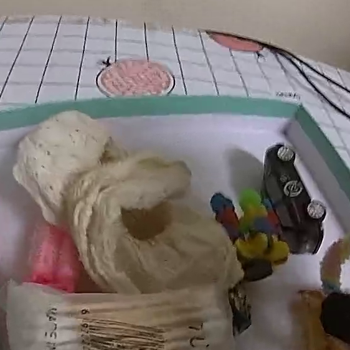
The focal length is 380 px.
From the lens, point (329, 116) is about 35.5cm away.
The distance between the lens and point (54, 135) is 17.1cm.
The teal-rimmed white tray located at (142, 105) and the pink roller located at (52, 262) are 12.8cm apart.
The z-distance from the camera to point (317, 277) is 21.5cm.
The camera is separated from the pink roller located at (52, 262) by 15.8cm.
Point (223, 188) has a depth from the camera of 24.4cm.
